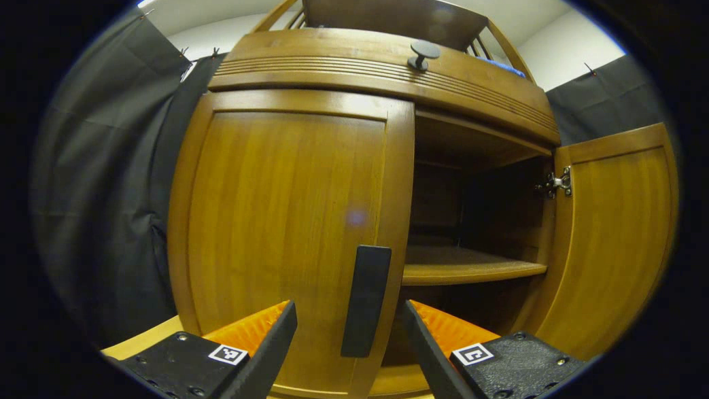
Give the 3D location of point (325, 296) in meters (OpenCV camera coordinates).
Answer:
(-0.031, 0.118, 0.211)

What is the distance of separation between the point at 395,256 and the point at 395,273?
0.82 inches

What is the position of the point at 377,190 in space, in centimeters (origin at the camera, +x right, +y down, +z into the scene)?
(2.4, -1.0, 22.1)

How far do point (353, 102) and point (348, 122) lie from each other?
26 millimetres

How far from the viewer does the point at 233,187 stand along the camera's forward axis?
0.208m

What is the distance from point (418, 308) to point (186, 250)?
0.831 feet

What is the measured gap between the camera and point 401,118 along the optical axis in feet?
0.714

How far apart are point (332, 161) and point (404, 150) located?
77mm

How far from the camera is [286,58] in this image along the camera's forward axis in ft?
0.670

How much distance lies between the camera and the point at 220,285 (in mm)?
199

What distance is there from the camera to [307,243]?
0.216m

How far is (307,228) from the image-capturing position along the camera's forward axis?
0.217 m

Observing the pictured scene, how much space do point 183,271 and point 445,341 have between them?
0.913 feet

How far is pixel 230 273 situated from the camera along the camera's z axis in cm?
20.3

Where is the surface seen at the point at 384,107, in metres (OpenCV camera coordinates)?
(0.033, -0.114, 0.215)

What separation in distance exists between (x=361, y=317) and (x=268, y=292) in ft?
0.347

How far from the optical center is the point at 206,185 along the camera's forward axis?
0.667 ft

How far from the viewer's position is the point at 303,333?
0.205 meters
